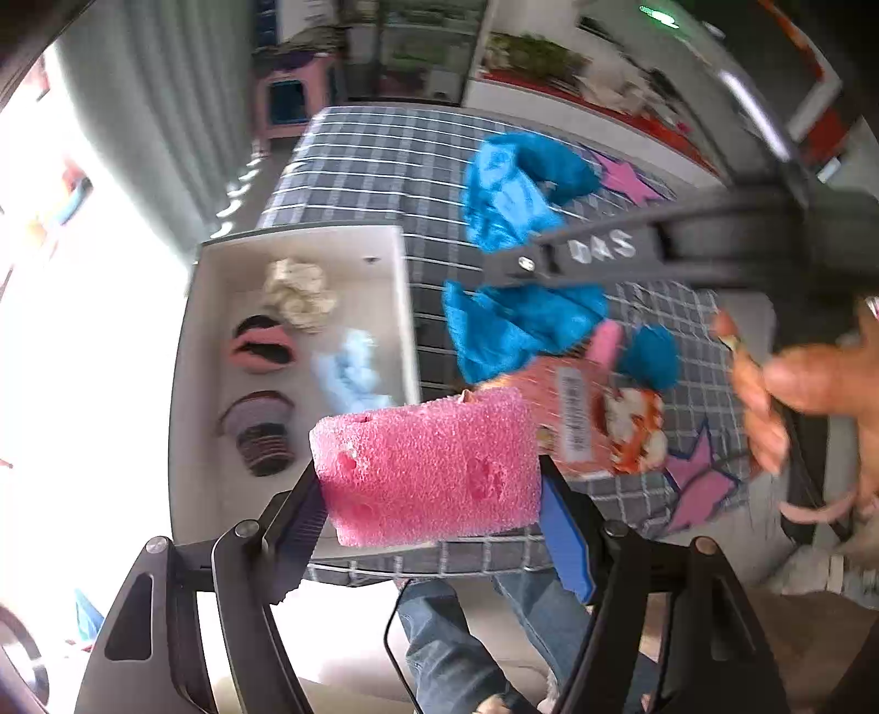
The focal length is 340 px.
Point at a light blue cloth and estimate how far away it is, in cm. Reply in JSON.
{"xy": [346, 378], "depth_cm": 28.6}
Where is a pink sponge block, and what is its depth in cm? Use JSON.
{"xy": [450, 467], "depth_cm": 9.7}
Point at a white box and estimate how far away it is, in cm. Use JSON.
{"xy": [212, 492], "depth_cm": 25.2}
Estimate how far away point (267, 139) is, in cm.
105.9
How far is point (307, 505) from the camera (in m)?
0.085
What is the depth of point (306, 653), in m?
0.637
